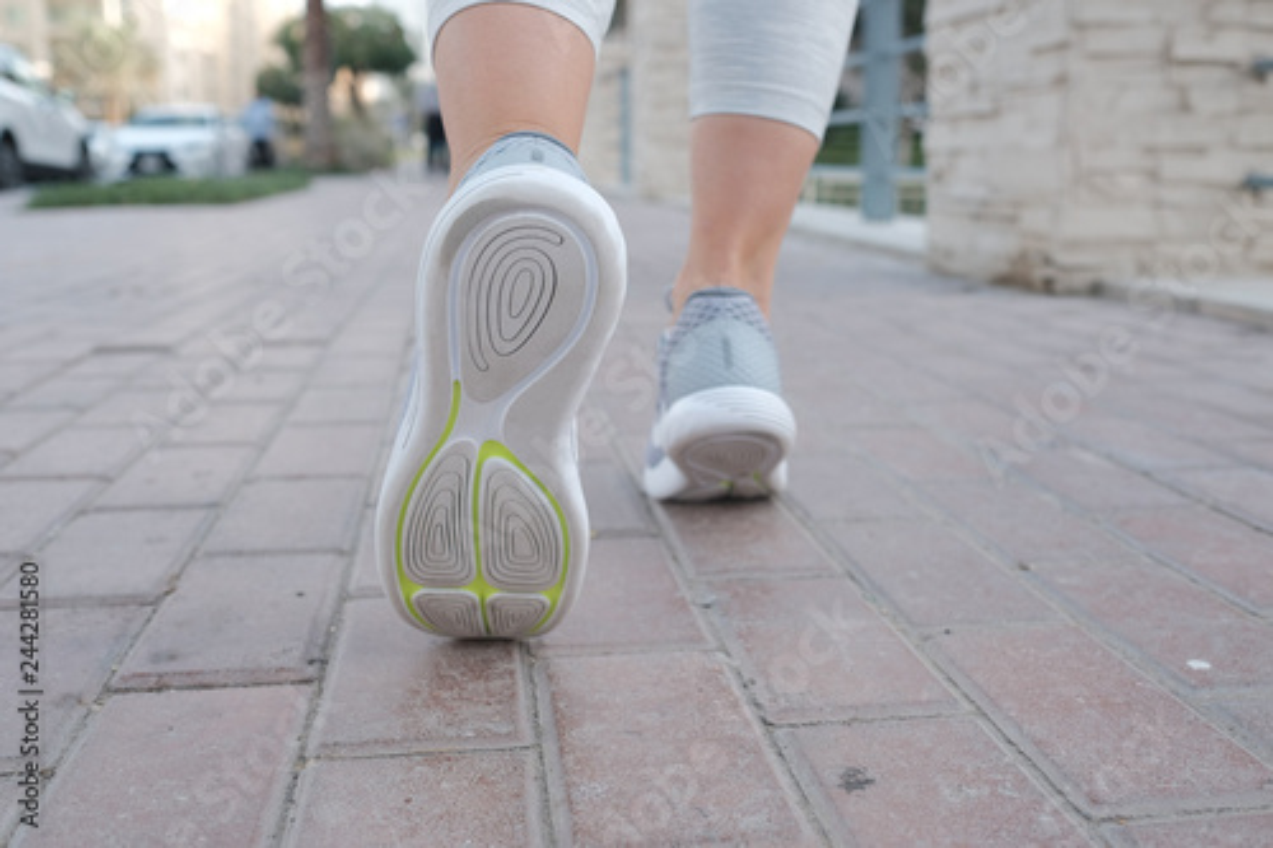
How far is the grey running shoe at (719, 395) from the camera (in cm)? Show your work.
Opposite edges: (719, 288), (719, 498)
Actual span across the line of sight ≈ 26.7 cm
Span in pixels = 498 - 288 = 210 px
Focal length ≈ 1180 px
Depth = focal length × actual span / span in pixels = 1180 × 26.7 / 210 = 150.0 cm
